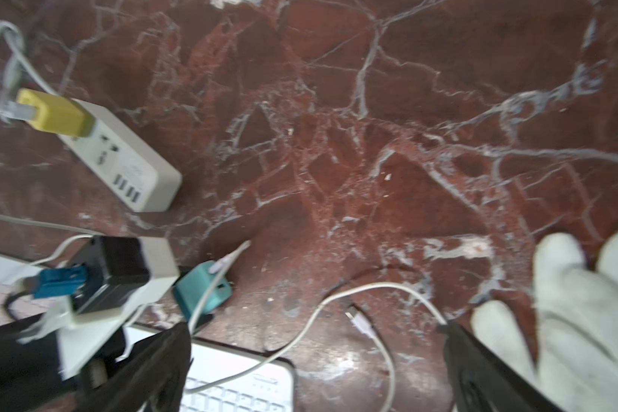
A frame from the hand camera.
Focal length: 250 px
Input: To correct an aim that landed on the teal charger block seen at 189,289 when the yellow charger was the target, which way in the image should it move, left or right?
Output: left
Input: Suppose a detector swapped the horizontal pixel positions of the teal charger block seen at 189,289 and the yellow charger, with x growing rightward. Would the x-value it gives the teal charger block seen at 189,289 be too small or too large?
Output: too small
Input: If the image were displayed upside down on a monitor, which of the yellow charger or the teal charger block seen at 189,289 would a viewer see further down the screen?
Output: the yellow charger
